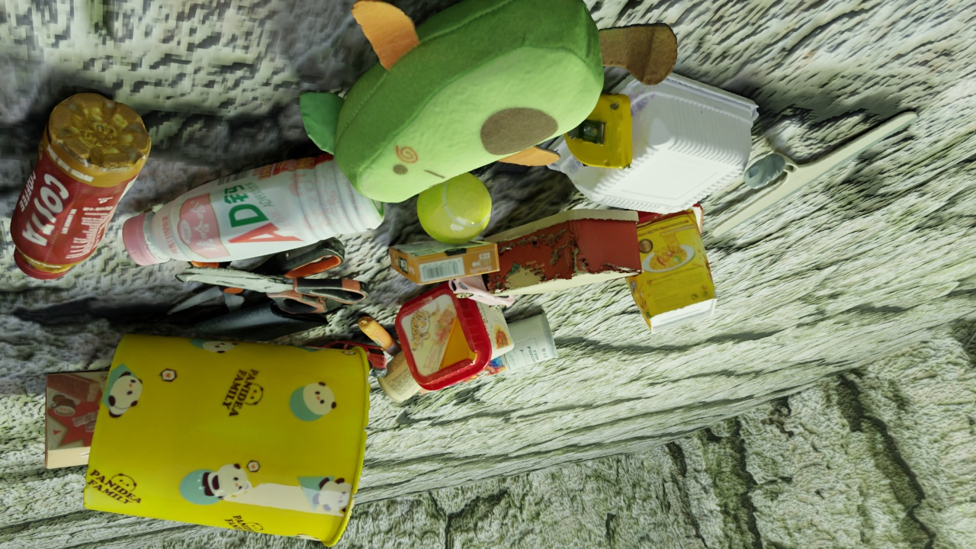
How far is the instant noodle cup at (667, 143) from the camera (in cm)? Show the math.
Opposite edges: (553, 144), (751, 144)
True size ≈ 17.8 cm
Size in pixels = 751 - 553 = 198 px
Focal length ≈ 700 px
Depth = focal length · true size / size in pixels = 700 · 17.8 / 198 = 62.9 cm
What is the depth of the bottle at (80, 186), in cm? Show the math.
Opposite edges: (113, 100), (44, 279)
True size ≈ 13.2 cm
Size in pixels = √((113 - 44)² + (279 - 100)²) = 192 px
Depth = focal length · true size / size in pixels = 700 · 13.2 / 192 = 48.1 cm
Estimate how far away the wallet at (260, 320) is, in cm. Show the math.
Opposite edges: (194, 329), (327, 320)
True size ≈ 15.1 cm
Size in pixels = √((327 - 194)² + (329 - 320)²) = 133 px
Depth = focal length · true size / size in pixels = 700 · 15.1 / 133 = 79.5 cm
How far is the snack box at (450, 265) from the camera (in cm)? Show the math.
Opposite edges: (392, 267), (497, 252)
True size ≈ 10.1 cm
Size in pixels = √((497 - 392)² + (267 - 252)²) = 106 px
Depth = focal length · true size / size in pixels = 700 · 10.1 / 106 = 66.7 cm
